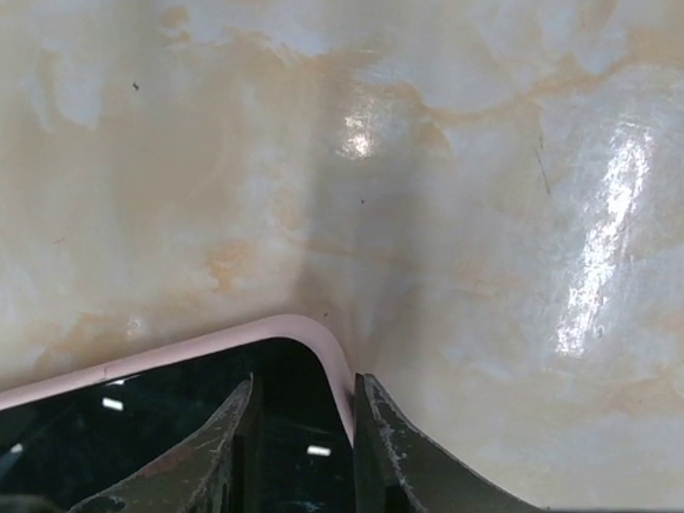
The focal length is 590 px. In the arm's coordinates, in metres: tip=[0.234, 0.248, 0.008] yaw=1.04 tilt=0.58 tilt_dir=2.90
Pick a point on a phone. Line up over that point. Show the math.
Phone: at (48, 439)
Going straight down, the gripper lands at: (308, 387)
Error right in the image ~ -0.075 m
Error up in the image ~ -0.023 m
Image right, in the arm's axes = (cos(yaw), sin(yaw)) = (cos(1.04), sin(1.04)) = (0.506, 0.862)
Image up, in the arm's axes = (-sin(yaw), cos(yaw)) = (-0.862, 0.506)
Move = error right * image right + error up * image up = -0.075 * (0.506, 0.862) + (-0.023) * (-0.862, 0.506) = (-0.018, -0.076) m
Goal = tip + move = (0.234, 0.248) + (-0.018, -0.076) = (0.216, 0.172) m
Distance to move = sqrt((-0.018)**2 + (-0.076)**2) = 0.078 m
Already lined up (within 0.02 m)? 0.078 >= 0.02, so no
